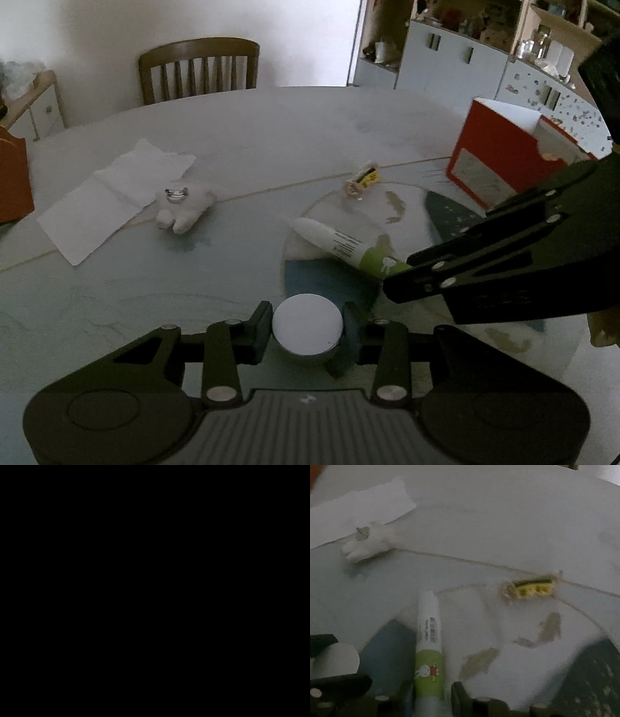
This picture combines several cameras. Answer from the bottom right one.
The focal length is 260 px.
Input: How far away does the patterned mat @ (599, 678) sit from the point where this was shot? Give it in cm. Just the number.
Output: 18.9
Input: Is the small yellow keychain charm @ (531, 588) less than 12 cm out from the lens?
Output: Nope.
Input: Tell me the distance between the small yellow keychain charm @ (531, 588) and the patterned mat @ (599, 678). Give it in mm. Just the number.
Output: 96
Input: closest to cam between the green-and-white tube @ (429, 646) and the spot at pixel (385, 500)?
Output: green-and-white tube @ (429, 646)
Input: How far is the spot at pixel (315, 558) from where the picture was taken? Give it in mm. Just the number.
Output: 274
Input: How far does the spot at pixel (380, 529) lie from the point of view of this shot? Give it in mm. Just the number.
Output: 261
